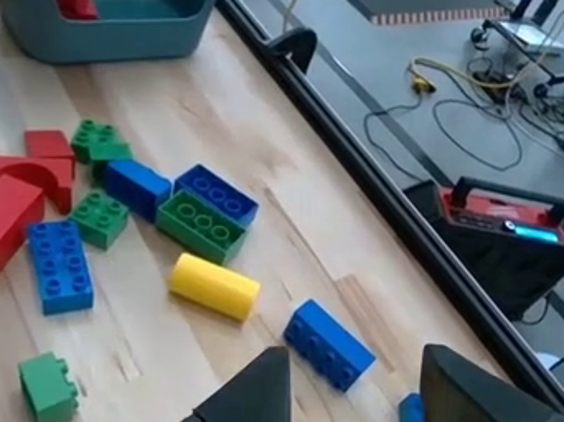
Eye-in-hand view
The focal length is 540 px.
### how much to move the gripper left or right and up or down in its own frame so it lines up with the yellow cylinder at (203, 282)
8.0 cm left, then 8.0 cm down.

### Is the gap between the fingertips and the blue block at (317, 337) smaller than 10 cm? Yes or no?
No.

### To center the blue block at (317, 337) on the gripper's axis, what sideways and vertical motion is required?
0.1 cm right, then 11.5 cm down.

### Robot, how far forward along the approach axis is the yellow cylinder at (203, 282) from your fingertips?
25.9 cm.

